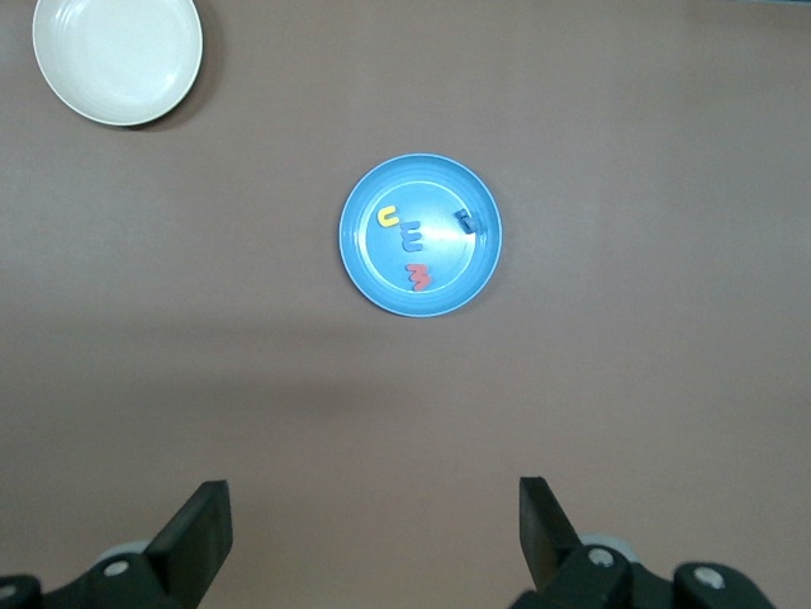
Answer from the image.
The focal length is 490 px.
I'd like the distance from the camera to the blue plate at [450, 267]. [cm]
Approx. 61.6 cm
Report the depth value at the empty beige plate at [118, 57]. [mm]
Approx. 594 mm
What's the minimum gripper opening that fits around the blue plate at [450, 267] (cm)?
Approx. 19.8 cm
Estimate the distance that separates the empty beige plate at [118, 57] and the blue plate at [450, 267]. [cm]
Approx. 48.1 cm
